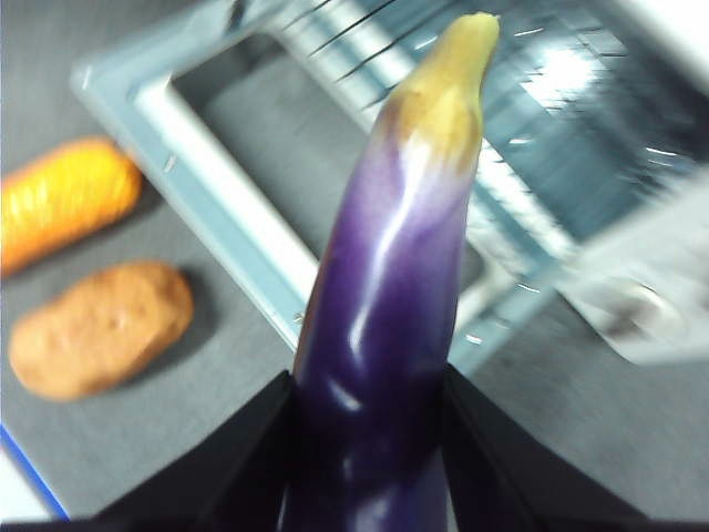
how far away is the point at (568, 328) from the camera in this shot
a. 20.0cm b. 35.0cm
b.
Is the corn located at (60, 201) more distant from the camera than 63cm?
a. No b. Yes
a.
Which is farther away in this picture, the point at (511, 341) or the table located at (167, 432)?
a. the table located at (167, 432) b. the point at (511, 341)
b.
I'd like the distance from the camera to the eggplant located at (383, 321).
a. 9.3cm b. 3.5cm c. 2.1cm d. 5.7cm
a.
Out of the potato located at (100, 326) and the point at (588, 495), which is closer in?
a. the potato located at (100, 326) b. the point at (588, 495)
b.
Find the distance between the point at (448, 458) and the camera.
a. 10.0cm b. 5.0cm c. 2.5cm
a.
